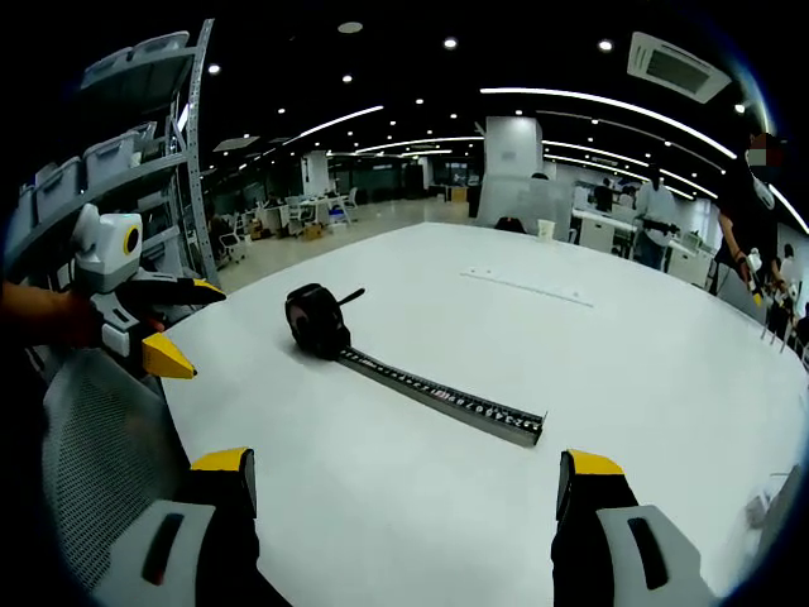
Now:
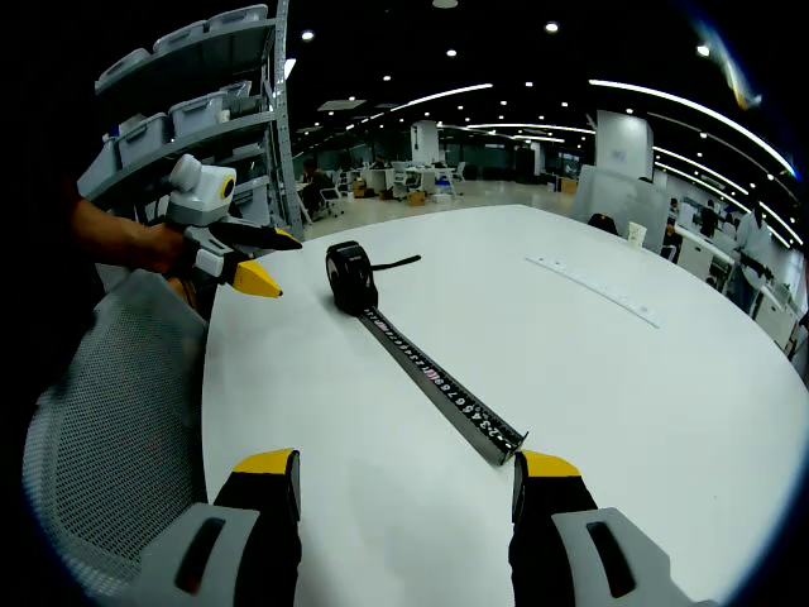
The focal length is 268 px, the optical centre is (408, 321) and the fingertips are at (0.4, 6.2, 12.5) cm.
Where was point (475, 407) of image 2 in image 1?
[494, 409]
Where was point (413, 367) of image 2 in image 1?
[420, 393]
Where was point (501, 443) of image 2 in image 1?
[528, 428]
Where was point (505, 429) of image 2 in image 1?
[526, 416]
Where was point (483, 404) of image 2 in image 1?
[499, 404]
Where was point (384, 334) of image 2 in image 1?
[375, 371]
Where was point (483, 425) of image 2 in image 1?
[508, 421]
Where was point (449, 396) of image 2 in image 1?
[467, 408]
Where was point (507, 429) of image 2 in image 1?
[528, 416]
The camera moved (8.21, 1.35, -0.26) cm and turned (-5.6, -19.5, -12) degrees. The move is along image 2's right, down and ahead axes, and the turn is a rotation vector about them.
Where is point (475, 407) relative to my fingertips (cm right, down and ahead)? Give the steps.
In image 1: (494, 409)
Lens distortion: small
With the camera's turn undone = (494, 409) rotated by (5.6, 19.5, 12) degrees = (584, 422)
Disparity in x = 584 - 475 = 109 px
Pixels from centre = 584 - 408 = 176 px
Depth = (focal length × move right - pixels from centre × move ahead) / disparity = (268 × 8.21 - 176 × (-0.26)) / 109 = (2200.28 - (-45.76)) / 109 = 2246.04 / 109 = 20.6 cm
Right of the camera ≈ 5.5 cm
Down from the camera ≈ 7.0 cm
Offset = (right, down, depth) - fingertips = (5.5, 7.0, 20.6) - (0.4, 6.2, 12.5) = (5.1, 0.8, 8.1) cm
Between the fingers? no
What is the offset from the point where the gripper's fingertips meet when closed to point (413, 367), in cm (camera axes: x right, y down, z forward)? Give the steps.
In image 1: (420, 393)
Lens distortion: small
With the camera's turn undone = (420, 393) rotated by (5.6, 19.5, 12) degrees = (501, 380)
Disparity in x = 501 - 413 = 88 px
Pixels from centre = 501 - 408 = 93 px
Depth = (focal length × move right - pixels from centre × move ahead) / disparity = (268 × 8.21 - 93 × (-0.26)) / 88 = (2200.28 - (-24.18)) / 88 = 2224.46 / 88 = 25.3 cm
Right of the camera = (x - centre x) × depth / focal length = (413 - 408) × 25.3 / 268 = 0.5 cm
Down from the camera = (y - centre y) × depth / focal length = (367 - 321) × 25.3 / 268 = 4.3 cm
Offset = (right, down, depth) - fingertips = (0.5, 4.3, 25.3) - (0.4, 6.2, 12.5) = (0.1, -1.9, 12.8) cm
Between the fingers? no
